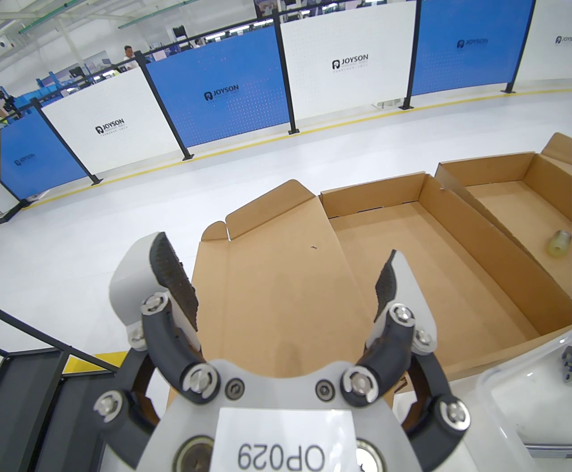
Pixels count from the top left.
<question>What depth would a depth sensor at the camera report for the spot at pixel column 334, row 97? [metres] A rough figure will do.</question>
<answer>2.5m.</answer>
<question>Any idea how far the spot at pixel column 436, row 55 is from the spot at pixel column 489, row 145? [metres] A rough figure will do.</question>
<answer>1.3m.</answer>
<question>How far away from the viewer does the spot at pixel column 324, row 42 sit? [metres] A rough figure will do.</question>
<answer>2.1m.</answer>
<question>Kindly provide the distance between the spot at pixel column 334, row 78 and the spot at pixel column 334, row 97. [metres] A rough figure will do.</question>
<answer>0.2m.</answer>
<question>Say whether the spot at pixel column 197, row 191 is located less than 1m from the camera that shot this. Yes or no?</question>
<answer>No.</answer>
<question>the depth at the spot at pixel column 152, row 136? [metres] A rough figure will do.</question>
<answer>2.6m.</answer>
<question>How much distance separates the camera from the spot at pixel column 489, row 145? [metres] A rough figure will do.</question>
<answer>1.7m.</answer>
